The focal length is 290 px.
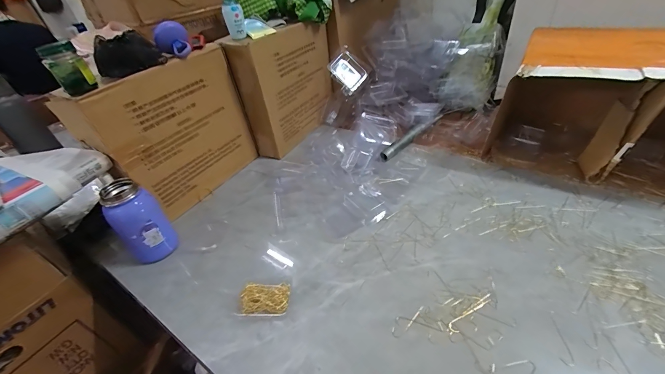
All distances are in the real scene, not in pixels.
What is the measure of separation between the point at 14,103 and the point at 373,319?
0.965m

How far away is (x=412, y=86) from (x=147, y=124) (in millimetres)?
688

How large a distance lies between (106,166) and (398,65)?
0.701 metres

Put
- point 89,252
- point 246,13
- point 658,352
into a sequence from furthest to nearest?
point 246,13, point 89,252, point 658,352

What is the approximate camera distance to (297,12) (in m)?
0.675

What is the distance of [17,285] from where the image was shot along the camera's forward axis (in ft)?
1.542

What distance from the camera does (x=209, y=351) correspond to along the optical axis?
38.7 centimetres

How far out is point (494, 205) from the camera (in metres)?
0.529

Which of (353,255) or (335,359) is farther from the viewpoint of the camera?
(353,255)

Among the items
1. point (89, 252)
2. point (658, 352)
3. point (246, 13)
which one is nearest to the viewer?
point (658, 352)

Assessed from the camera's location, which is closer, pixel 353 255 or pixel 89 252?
pixel 353 255

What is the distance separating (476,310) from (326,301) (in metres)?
0.201

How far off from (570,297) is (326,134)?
0.606 meters

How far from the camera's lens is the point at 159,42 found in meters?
0.525

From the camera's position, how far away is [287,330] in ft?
1.284

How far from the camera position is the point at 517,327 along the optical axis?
1.185 feet

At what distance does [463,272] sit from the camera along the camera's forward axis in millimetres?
431

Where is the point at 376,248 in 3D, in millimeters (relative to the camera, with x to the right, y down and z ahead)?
(73, 102, 484)

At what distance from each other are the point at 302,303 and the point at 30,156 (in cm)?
59.9

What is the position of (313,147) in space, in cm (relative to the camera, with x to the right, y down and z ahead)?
(-4.8, -10.3, 76.1)

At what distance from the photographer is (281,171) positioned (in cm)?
66.1

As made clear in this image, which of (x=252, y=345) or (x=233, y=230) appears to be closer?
(x=252, y=345)

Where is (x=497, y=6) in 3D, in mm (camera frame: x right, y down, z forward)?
(419, -459, 738)
